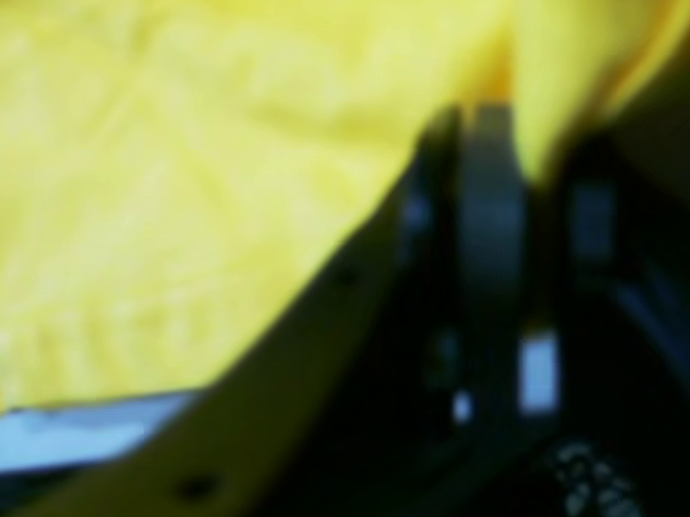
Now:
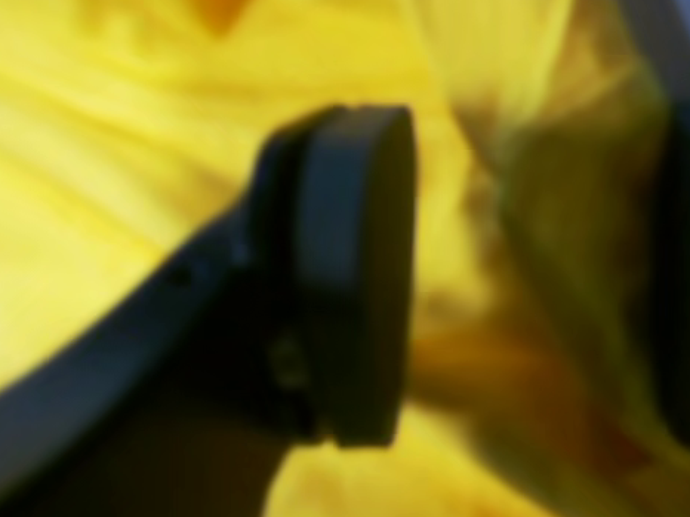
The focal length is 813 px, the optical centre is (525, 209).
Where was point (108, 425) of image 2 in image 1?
on the gripper
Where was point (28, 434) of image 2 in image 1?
on the gripper
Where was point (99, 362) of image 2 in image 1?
on the gripper
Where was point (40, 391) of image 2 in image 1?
on the gripper
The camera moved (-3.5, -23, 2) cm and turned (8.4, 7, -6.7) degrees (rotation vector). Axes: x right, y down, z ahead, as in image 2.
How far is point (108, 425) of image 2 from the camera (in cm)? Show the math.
Same point in image 1: it moves with the camera, so can't triangulate
Estimated depth ≈ 6.3 cm
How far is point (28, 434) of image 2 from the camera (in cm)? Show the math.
Same point in image 1: it moves with the camera, so can't triangulate
Estimated depth ≈ 6.1 cm
